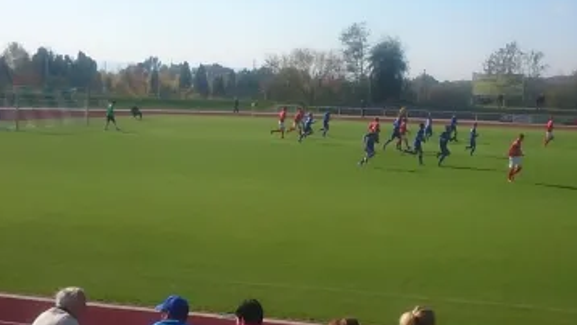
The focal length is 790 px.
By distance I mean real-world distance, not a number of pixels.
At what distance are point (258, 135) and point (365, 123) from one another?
22669 mm

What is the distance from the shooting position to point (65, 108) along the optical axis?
55134 millimetres

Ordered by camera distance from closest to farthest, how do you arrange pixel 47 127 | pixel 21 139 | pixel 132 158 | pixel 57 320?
pixel 57 320 → pixel 132 158 → pixel 21 139 → pixel 47 127

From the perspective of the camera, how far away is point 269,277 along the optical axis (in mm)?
12255

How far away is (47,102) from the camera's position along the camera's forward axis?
5705 cm

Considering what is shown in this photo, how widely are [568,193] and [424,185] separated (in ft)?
13.4

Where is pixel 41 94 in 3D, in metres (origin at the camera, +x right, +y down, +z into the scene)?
(-14.98, -4.19, 49.49)

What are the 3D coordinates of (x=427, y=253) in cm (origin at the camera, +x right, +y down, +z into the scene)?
(246, 161, 1390)

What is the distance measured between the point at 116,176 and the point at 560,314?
16383 mm

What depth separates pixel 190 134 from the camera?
44165 mm

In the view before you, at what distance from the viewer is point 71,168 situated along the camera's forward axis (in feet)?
85.9

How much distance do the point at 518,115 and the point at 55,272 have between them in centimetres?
6638

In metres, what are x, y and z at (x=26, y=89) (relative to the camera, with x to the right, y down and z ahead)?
(-15.68, -4.43, 48.97)

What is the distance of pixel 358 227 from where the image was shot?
16.2m

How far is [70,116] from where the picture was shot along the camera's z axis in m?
55.4

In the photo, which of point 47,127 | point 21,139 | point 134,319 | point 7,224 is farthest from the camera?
point 47,127

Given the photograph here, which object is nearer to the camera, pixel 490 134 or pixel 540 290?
pixel 540 290

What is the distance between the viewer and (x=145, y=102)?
81.2 meters

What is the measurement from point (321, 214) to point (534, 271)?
234 inches

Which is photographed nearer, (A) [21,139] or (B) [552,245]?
(B) [552,245]

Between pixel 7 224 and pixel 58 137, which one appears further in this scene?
pixel 58 137

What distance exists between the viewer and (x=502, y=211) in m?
18.4

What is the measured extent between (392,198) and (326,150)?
1525 cm
